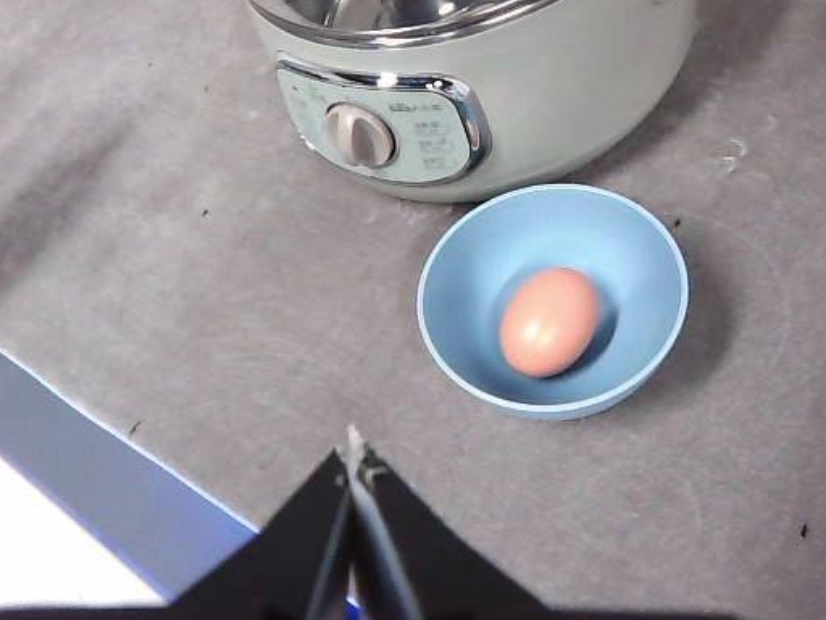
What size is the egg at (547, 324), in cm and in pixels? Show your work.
True size ≈ 5.6 cm
Edges: (523, 373), (575, 271)
Size in the image = sqrt((575 - 523)^2 + (373 - 271)^2) = 114 px
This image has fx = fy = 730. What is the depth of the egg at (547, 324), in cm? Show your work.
Distance from the camera = focal length * true size / size in the image = 730 * 5.6 / 114 = 35.9 cm
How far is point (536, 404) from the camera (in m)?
0.346
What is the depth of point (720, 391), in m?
0.345
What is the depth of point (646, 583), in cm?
31.6
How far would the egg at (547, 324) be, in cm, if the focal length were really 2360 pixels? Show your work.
Distance from the camera = focal length * true size / size in the image = 2360 * 5.6 / 114 = 115.9 cm
